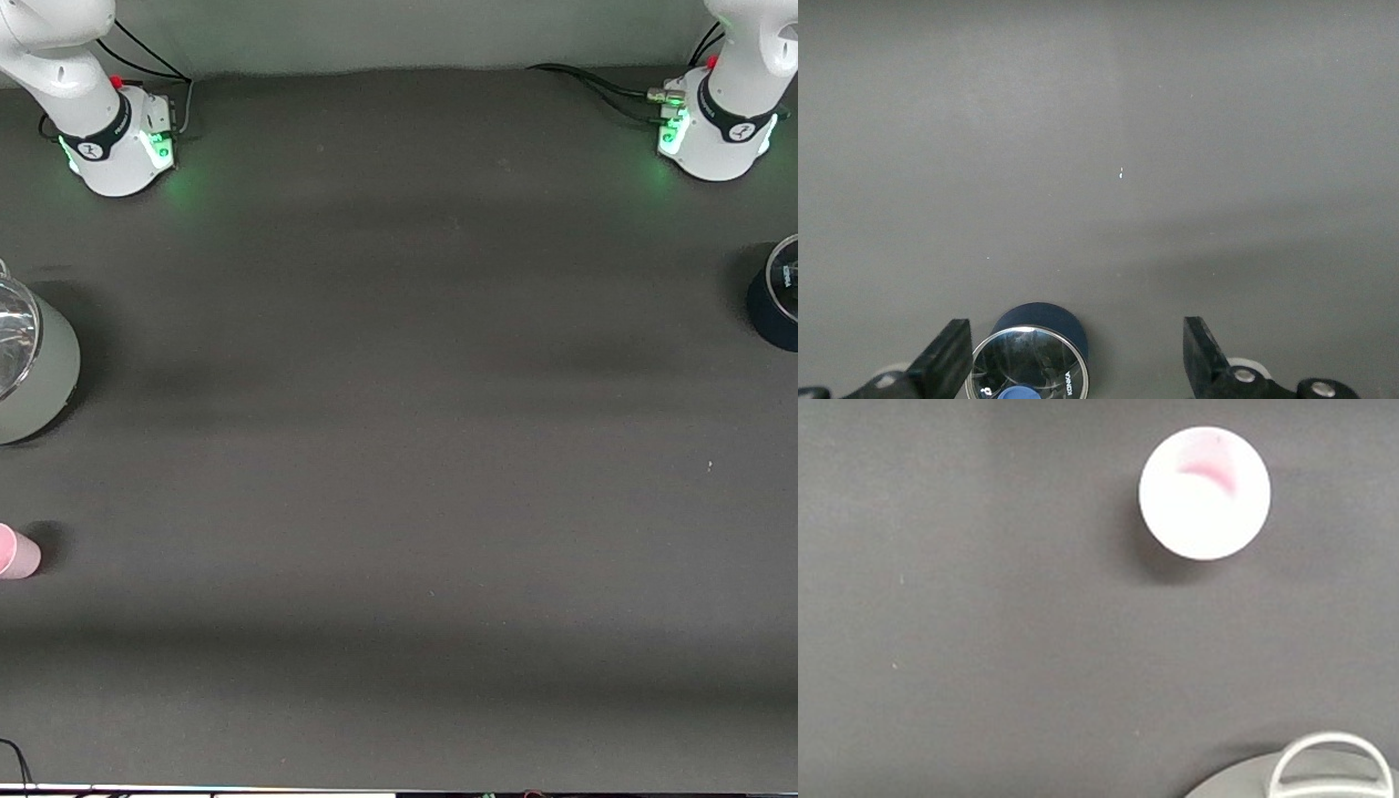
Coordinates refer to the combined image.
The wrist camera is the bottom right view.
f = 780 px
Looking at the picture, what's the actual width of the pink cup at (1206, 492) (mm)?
85 millimetres
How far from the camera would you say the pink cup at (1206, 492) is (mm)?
538 millimetres
